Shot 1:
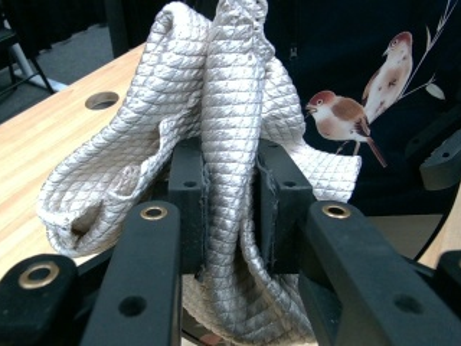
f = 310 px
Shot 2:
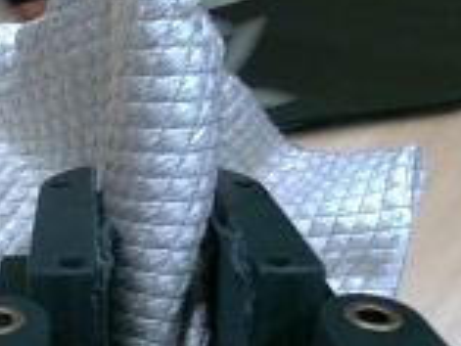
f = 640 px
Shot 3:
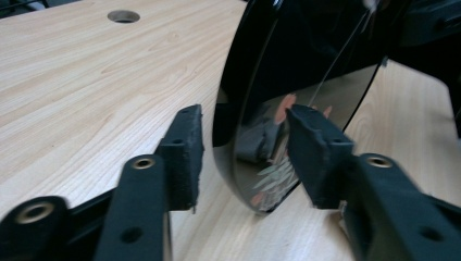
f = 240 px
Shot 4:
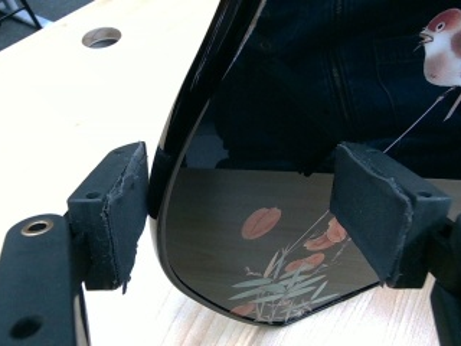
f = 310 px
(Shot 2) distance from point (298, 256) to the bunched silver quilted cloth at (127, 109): 3.0 centimetres.
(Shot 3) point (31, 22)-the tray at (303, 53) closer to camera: The tray at (303, 53).
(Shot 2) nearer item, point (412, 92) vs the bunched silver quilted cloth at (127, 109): The bunched silver quilted cloth at (127, 109).
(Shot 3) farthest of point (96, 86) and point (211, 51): Point (211, 51).
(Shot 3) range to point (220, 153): 10.3 centimetres.
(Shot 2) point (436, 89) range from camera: 19.8 centimetres.
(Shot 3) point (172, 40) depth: 35.3 centimetres.
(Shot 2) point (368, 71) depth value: 18.6 centimetres.
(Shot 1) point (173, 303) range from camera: 5.0 centimetres.
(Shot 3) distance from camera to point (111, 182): 19.0 centimetres.
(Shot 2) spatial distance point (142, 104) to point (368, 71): 11.2 centimetres.
